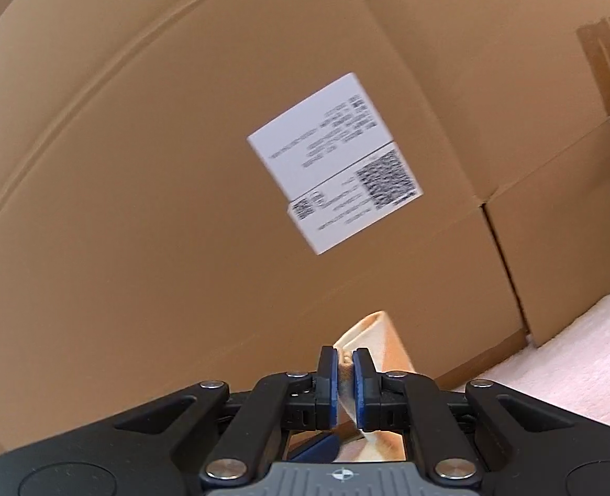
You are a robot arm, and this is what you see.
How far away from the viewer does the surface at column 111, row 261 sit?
27.2 cm
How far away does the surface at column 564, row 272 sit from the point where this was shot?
28.7 cm
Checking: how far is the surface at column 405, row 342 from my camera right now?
30.6 cm
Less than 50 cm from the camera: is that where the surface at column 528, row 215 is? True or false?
true
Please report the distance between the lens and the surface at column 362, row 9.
21.2 cm
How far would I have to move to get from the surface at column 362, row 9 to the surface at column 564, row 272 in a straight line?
27.2 cm
